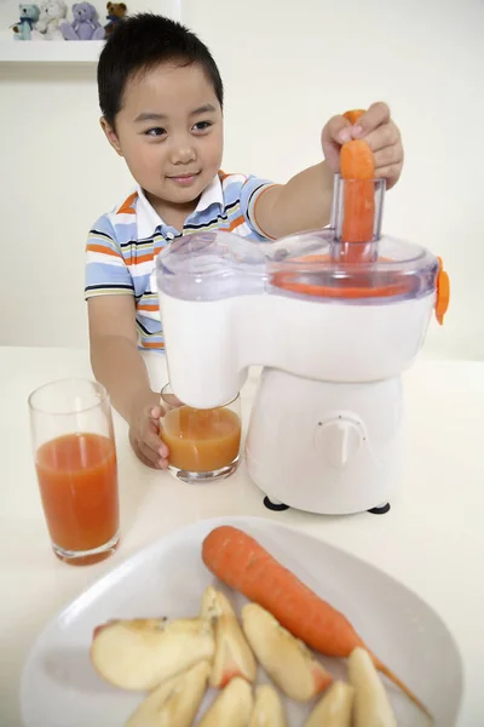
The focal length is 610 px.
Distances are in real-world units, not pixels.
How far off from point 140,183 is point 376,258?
0.64 metres

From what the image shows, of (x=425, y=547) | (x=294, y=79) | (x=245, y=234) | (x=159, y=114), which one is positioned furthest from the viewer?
(x=294, y=79)

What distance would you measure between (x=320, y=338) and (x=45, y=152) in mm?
1934

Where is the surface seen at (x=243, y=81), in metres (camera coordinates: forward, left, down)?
(2.01, -0.01, -0.92)

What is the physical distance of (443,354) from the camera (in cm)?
235

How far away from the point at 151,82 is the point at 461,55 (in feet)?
4.43

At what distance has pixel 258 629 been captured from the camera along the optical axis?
52 centimetres

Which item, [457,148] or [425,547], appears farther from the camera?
[457,148]

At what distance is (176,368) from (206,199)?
2.00 ft

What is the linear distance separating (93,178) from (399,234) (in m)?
1.12

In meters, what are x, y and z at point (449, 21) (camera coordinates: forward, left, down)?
(1.87, -0.63, -1.04)

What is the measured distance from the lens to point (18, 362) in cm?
104

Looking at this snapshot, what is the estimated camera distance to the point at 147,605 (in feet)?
1.85

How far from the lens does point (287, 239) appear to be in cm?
66

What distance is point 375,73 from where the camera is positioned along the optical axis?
1967 millimetres

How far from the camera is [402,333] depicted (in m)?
0.58

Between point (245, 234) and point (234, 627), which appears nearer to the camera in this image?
point (234, 627)

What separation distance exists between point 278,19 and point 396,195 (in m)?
0.68

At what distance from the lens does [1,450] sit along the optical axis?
0.81 meters

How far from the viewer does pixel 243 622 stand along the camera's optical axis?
1.73 ft

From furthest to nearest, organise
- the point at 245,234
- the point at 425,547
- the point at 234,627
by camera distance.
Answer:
1. the point at 245,234
2. the point at 425,547
3. the point at 234,627

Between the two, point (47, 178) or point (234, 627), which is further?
point (47, 178)

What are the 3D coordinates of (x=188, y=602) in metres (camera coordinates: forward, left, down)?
(0.57, 0.05, 0.22)
